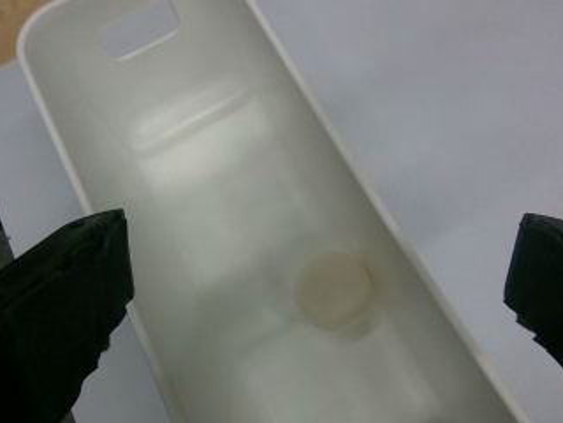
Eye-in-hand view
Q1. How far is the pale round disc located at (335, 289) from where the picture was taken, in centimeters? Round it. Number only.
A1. 20

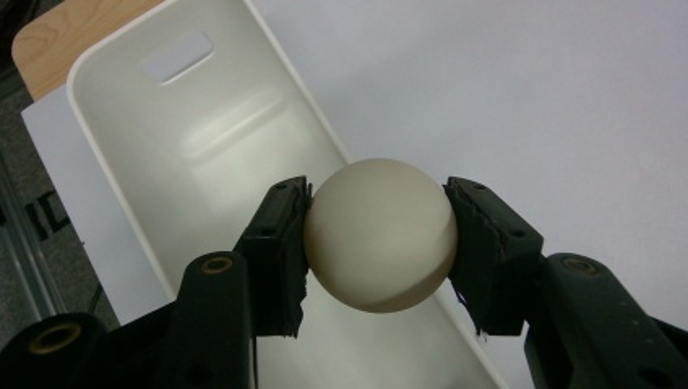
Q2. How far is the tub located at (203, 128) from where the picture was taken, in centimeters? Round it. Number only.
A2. 25

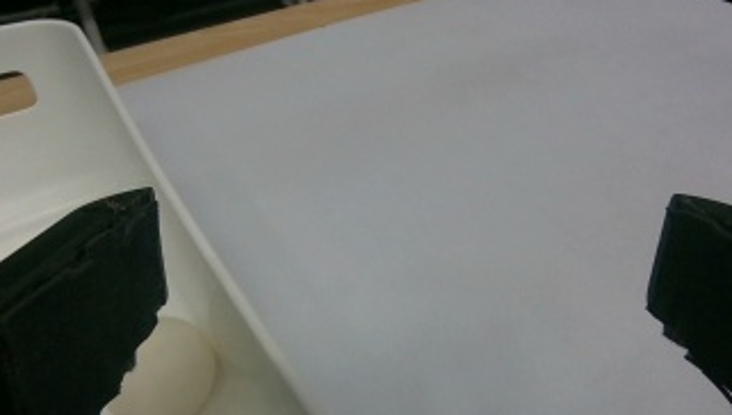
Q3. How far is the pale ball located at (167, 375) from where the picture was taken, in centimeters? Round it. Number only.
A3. 19

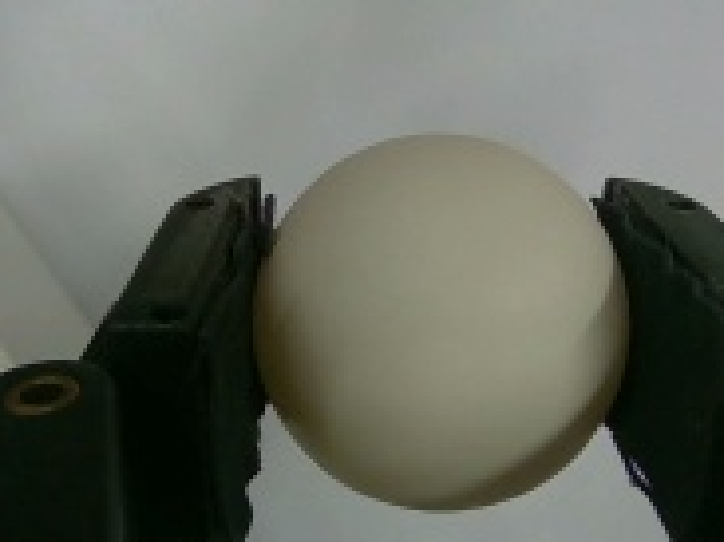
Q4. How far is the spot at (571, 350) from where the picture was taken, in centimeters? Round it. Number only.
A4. 9

